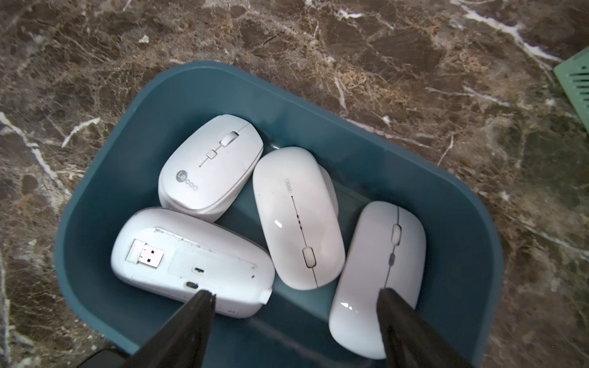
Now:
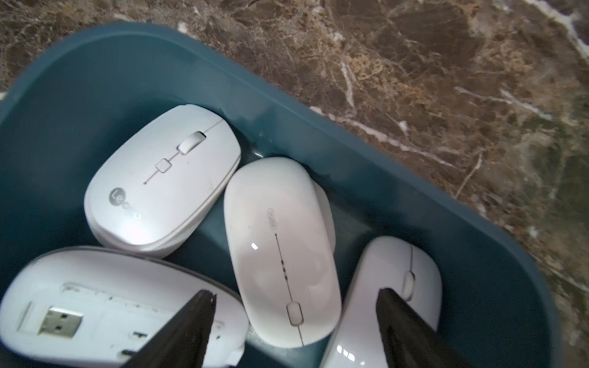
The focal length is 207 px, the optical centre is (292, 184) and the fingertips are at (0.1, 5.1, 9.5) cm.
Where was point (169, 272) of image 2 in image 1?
[217, 229]
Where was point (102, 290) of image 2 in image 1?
[177, 233]
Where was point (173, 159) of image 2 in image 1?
[217, 150]
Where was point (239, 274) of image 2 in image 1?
[266, 229]
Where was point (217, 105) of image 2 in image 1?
[246, 113]
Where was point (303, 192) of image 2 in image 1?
[311, 167]
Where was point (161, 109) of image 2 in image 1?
[206, 119]
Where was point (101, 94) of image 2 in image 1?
[173, 108]
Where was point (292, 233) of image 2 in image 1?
[304, 195]
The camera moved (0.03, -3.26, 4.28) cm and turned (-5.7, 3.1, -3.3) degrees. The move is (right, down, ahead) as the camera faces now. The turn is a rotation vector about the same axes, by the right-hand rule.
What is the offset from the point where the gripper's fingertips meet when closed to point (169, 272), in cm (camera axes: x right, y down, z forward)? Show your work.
Match in image 1: (217, 229)
Lens distortion: small
Without the rotation = (217, 229) rotated by (5.7, -3.1, 3.3) degrees = (203, 204)
Parallax in y = 204 - 272 = -68 px
Pixels from centre = 204 - 184 = 20 px
Depth = (focal length * move down - pixels from centre * move ahead) / parallax = (207 * (-3.26) - 20 * 4.28) / (-68) = (-674.82 - 85.6) / (-68) = -760.42 / (-68) = 11.2 cm
Right of the camera: about -6.7 cm
Down from the camera: about 4.4 cm
From the fingertips = (right, down, depth) - fingertips = (-6.7, 4.4, 11.2) - (0.1, 5.1, 9.5) = (-6.8, -0.7, 1.7) cm
If I closed now, would that point be between the fingertips? no
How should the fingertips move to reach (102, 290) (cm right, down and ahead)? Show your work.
Match in image 1: (177, 233)
Lens distortion: small
Without the rotation = (177, 233) rotated by (5.7, -3.1, 3.3) degrees = (162, 206)
Parallax in y = 206 - 290 = -84 px
Pixels from centre = 206 - 184 = 22 px
Depth = (focal length * move down - pixels from centre * move ahead) / parallax = (207 * (-3.26) - 22 * 4.28) / (-84) = (-674.82 - 94.16) / (-84) = -768.98 / (-84) = 9.2 cm
Right of the camera: about -8.4 cm
Down from the camera: about 4.4 cm
From the fingertips = (right, down, depth) - fingertips = (-8.4, 4.4, 9.2) - (0.1, 5.1, 9.5) = (-8.5, -0.7, -0.3) cm
If I closed now, would that point be between the fingertips? no
